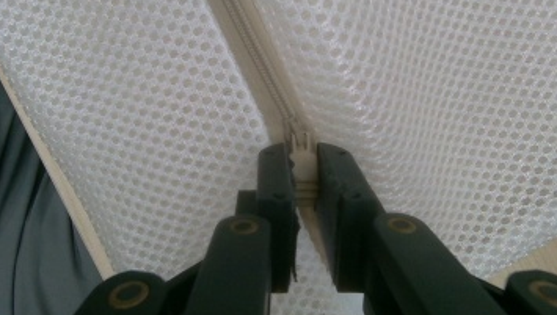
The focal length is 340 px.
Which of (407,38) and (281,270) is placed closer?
(281,270)

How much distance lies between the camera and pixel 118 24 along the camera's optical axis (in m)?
0.091

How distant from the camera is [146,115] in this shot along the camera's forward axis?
0.095 metres

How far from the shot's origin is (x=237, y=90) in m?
0.093

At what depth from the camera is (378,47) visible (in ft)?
0.316

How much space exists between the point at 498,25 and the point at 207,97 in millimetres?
96

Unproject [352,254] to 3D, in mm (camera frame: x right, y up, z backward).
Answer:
(16, -21, -75)

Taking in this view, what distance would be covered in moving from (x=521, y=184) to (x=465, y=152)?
0.038 meters

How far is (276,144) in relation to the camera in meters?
0.094

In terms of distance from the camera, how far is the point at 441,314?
0.049 m

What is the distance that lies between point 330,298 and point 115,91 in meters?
0.087

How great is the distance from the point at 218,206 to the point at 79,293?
0.134 m

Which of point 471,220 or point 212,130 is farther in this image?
point 471,220

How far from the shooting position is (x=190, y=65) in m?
0.092

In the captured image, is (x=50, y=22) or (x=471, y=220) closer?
(x=50, y=22)

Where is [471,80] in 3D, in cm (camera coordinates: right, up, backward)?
(6.4, 2.6, -11.3)

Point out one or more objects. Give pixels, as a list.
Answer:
- mesh [424, 77]

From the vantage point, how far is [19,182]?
7.70 inches
